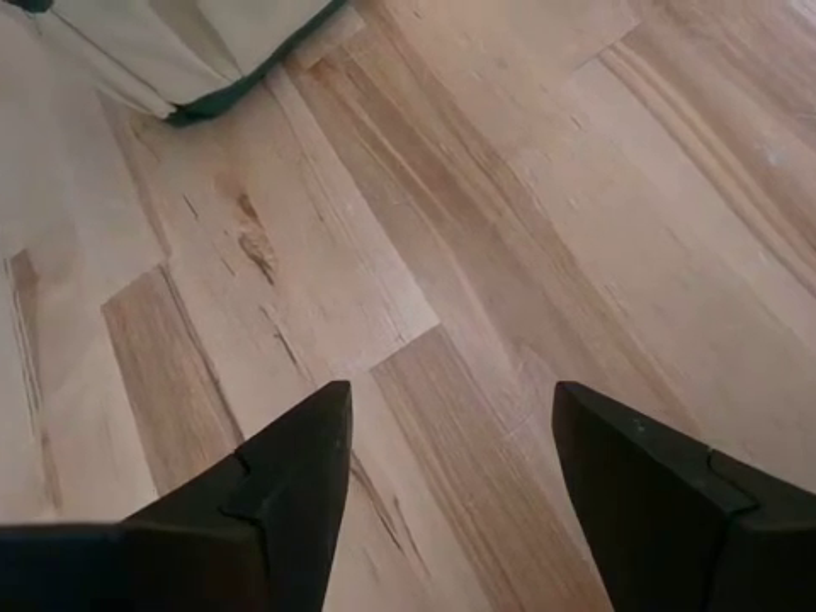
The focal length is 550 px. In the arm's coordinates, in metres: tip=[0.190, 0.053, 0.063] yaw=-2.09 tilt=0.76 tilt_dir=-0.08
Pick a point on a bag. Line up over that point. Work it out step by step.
Bag: pixel (198, 53)
Spot straight below the gripper: (533, 432)
Offset right in the image ≈ -0.125 m
Offset up in the image ≈ 0.158 m
Image right, in the arm's axes = (cos(yaw), sin(yaw)) = (cos(-2.09), sin(-2.09)) = (-0.496, -0.868)
Image up, in the arm's axes = (-sin(yaw), cos(yaw)) = (0.868, -0.496)
Move = offset right × image right + offset up × image up = -0.125 × (-0.496, -0.868) + 0.158 × (0.868, -0.496) = (0.199, 0.030) m
Target = tip + move = (0.190, 0.053) + (0.199, 0.030) = (0.389, 0.083) m
Distance to move = √(0.199² + 0.030²) = 0.201 m
Lined up already (within 0.02 m)? 0.201 ≥ 0.02, so no
